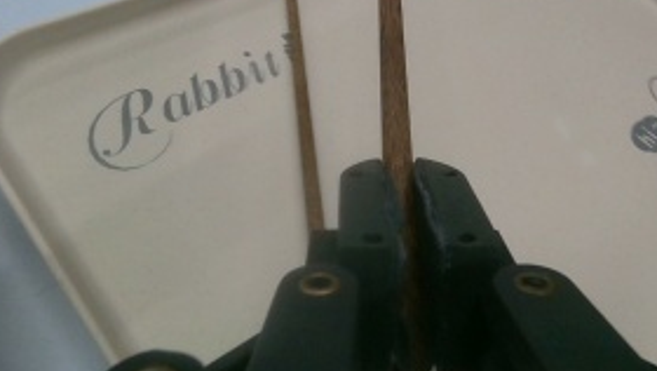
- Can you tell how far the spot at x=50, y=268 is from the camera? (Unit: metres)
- 0.154 metres.
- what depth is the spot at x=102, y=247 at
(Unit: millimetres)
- 172 millimetres.
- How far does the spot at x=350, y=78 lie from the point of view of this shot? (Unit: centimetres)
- 23.1 centimetres.
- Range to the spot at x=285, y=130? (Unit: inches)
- 8.3 inches.
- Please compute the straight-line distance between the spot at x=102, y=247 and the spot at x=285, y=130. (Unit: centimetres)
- 8.1 centimetres.
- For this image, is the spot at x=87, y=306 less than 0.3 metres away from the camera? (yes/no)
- Yes.
